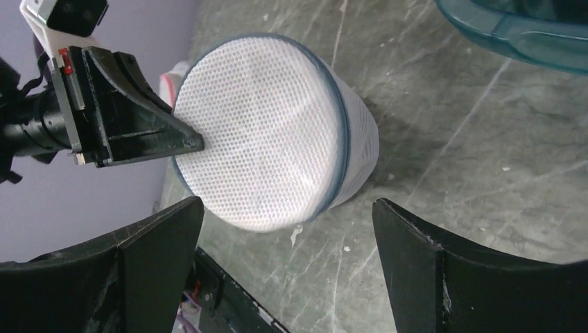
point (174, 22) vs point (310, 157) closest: Point (310, 157).
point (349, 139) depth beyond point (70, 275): 16 centimeters.
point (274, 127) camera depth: 23 centimeters.
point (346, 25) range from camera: 37 centimeters.
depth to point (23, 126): 26 centimeters.
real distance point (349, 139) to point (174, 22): 70 centimeters.
